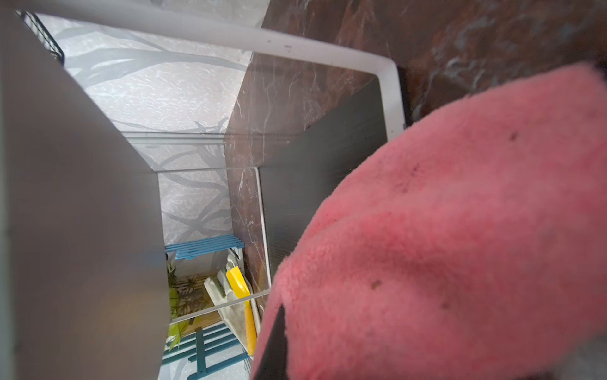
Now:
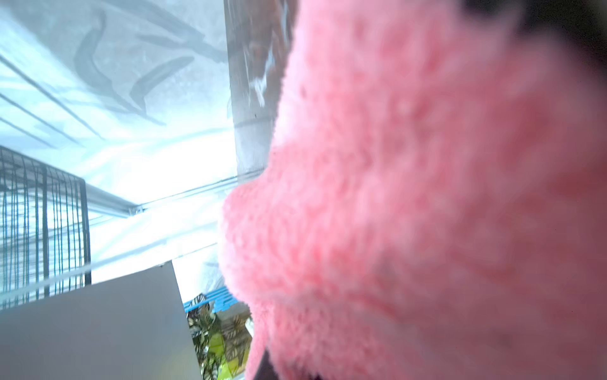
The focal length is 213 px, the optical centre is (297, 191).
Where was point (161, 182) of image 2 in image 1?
[140, 110]
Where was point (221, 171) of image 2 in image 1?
[208, 120]
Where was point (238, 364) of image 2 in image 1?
[189, 322]
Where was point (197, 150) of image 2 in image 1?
[195, 82]
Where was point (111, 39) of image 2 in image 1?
out of view
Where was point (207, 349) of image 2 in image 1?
hidden
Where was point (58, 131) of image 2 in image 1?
out of view
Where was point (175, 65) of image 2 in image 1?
out of view
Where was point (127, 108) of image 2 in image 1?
out of view
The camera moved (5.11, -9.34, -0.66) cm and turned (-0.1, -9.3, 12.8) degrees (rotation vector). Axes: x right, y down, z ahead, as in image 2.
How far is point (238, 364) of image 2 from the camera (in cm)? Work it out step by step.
In image 1: (189, 322)
Lens distortion: small, but non-square pixels can throw off triangulation
Depth by eye ~ 64.7 cm
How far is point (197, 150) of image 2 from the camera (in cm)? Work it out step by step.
In image 1: (195, 82)
Lens distortion: small, but non-square pixels can throw off triangulation
Depth by eye ~ 54.5 cm
